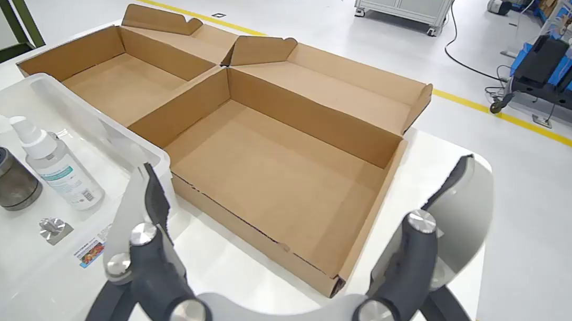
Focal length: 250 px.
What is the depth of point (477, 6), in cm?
334.2
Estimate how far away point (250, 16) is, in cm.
242.6
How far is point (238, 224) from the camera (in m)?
0.28
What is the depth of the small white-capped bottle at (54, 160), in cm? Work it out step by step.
Physical span ~ 4.0 cm
Edge pixels: (39, 175), (68, 148)
Span in the image = sqrt((68 - 39)**2 + (175 - 148)**2) = 40 px
Depth = focal length * physical span / span in the image = 250 * 4.0 / 40 = 25.0 cm
